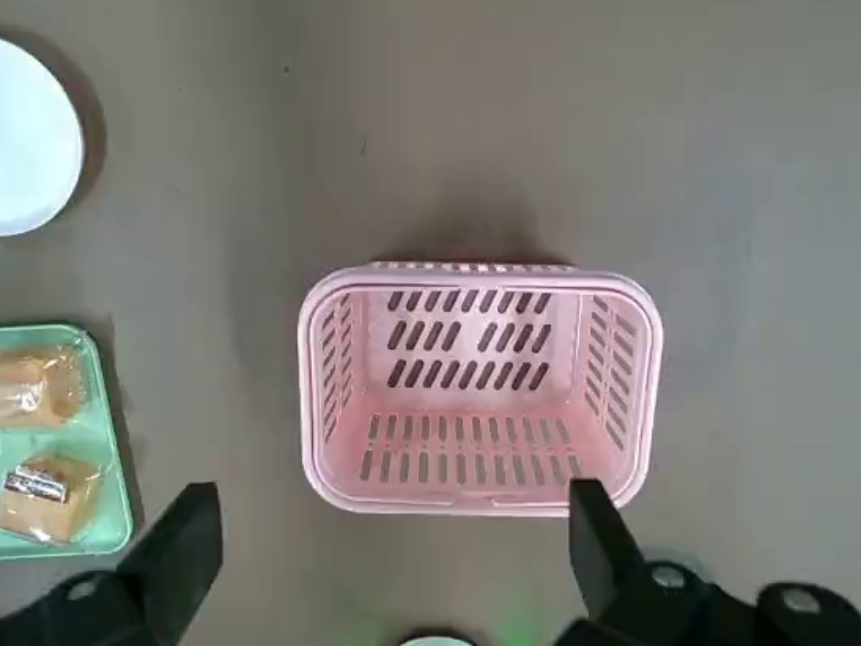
the pink basket at (468, 386) how wide
Tell me briefly.
roughly 275 mm
If you measured straight from the pink basket at (468, 386) to the white plate at (7, 148) with a ruler, what would you get? Tell me briefly.
roughly 506 mm
Estimate the distance between the camera and the white plate at (7, 148). Tell me briefly.
579 mm from the camera.
How far away does the pink basket at (468, 386) sit from the point where this was shot? Answer in a sentence.
The depth is 630 mm.
